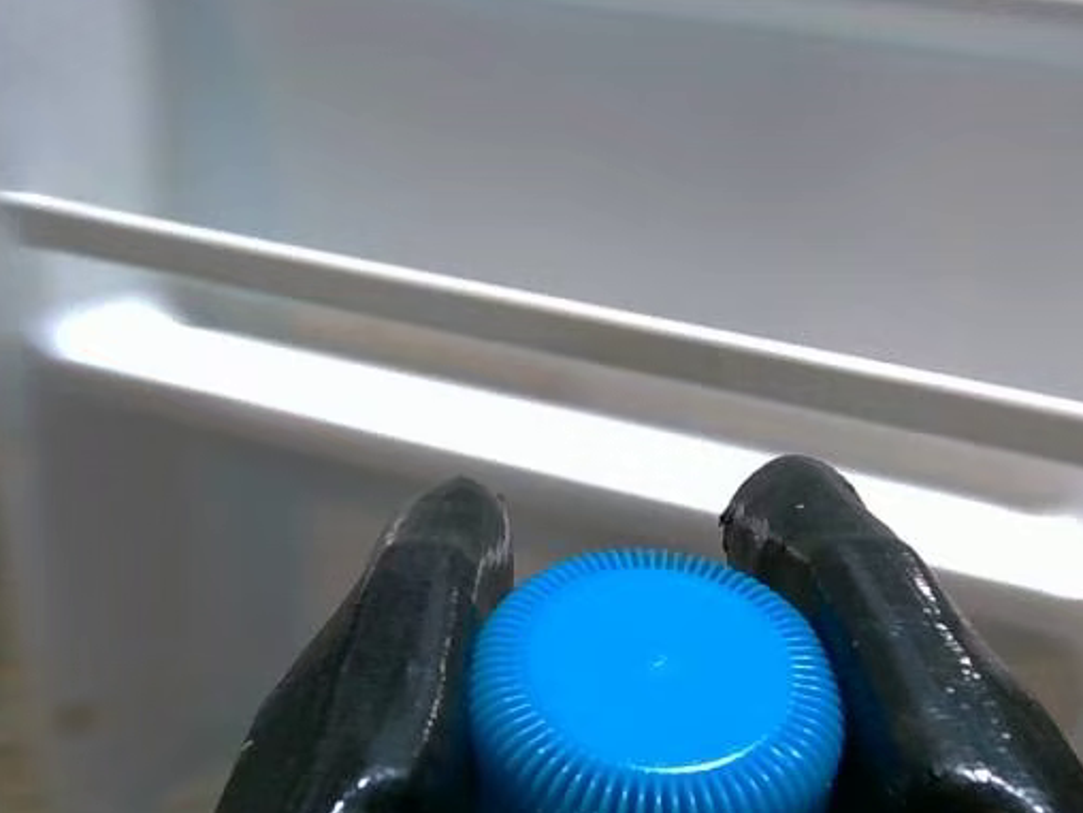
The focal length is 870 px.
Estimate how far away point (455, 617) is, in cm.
6.9
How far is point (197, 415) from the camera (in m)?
0.303
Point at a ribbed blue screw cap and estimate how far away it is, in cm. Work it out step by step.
Position in the image: (657, 732)
Opposite edges: (476, 752), (838, 752)
Apparent size = 838 − 476 = 362 px
True size ≈ 2.6 cm
Distance from the camera = focal length × true size / apparent size = 870 × 2.6 / 362 = 6.2 cm
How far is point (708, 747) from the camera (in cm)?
6.0
